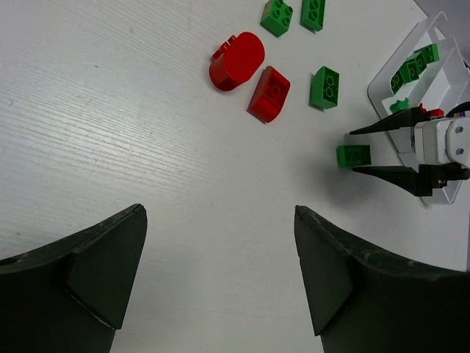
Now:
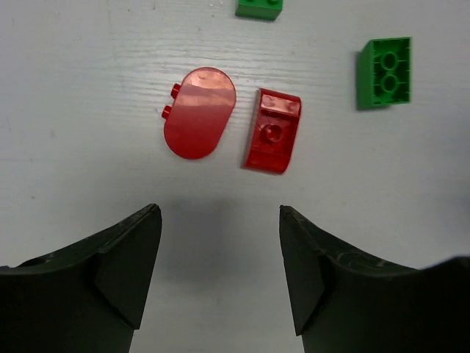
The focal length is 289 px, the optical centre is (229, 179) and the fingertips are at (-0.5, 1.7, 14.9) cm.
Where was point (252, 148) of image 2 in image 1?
[263, 94]
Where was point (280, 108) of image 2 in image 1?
[280, 79]
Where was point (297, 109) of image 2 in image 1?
[288, 84]
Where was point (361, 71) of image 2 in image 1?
[315, 83]
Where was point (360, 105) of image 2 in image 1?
[312, 102]
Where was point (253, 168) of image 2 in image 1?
[254, 112]
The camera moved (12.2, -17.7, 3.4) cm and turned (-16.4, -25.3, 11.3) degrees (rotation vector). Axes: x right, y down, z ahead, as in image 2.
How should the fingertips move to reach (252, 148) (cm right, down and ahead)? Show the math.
In image 1: (263, 94)
Lens distortion: small
Without the rotation = (263, 94) rotated by (16.4, 25.3, -11.3) degrees = (393, -56)
Parallax in y = -56 - 148 = -204 px
Pixels from centre = -56 - 179 = -235 px
Depth = (focal length · move down - pixels from centre · move ahead) / parallax = (289 · (-17.7) - (-235) · 3.4) / (-204) = (-5115.3 - (-799)) / (-204) = -4316.3 / (-204) = 21.2 cm
Right of the camera = (x - centre x) · depth / focal length = (252 - 229) · 21.2 / 289 = 1.7 cm
Down from the camera = (y - centre y) · depth / focal length = (148 - 179) · 21.2 / 289 = -2.3 cm
Offset = (right, down, depth) - fingertips = (1.7, -2.3, 21.2) - (-0.5, 1.7, 14.9) = (2.2, -4.0, 6.3) cm
Is that point where the fingertips would close? no
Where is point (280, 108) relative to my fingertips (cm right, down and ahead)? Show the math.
In image 1: (280, 79)
Lens distortion: small
Without the rotation = (280, 79) rotated by (16.4, 25.3, -11.3) degrees = (418, -91)
Parallax in y = -91 - 108 = -199 px
Pixels from centre = -91 - 179 = -270 px
Depth = (focal length · move down - pixels from centre · move ahead) / parallax = (289 · (-17.7) - (-270) · 3.4) / (-199) = (-5115.3 - (-918)) / (-199) = -4197.3 / (-199) = 21.1 cm
Right of the camera = (x - centre x) · depth / focal length = (280 - 229) · 21.1 / 289 = 3.7 cm
Down from the camera = (y - centre y) · depth / focal length = (108 - 179) · 21.1 / 289 = -5.2 cm
Offset = (right, down, depth) - fingertips = (3.7, -5.2, 21.1) - (-0.5, 1.7, 14.9) = (4.2, -6.9, 6.2) cm
Is that point where the fingertips would close? no
